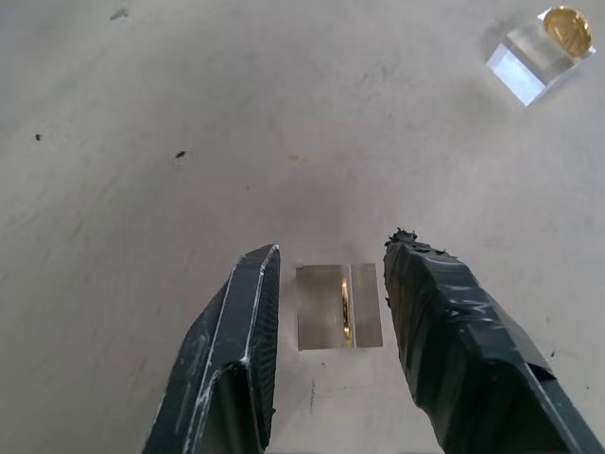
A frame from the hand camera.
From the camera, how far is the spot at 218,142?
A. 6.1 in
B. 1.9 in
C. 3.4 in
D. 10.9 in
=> A. 6.1 in
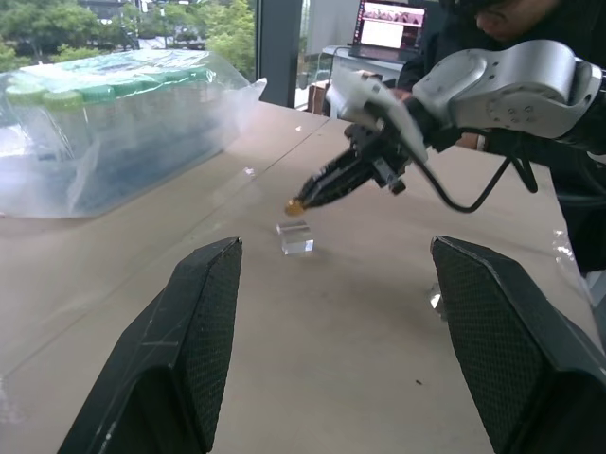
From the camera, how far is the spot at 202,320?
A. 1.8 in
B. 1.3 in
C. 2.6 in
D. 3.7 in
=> C. 2.6 in
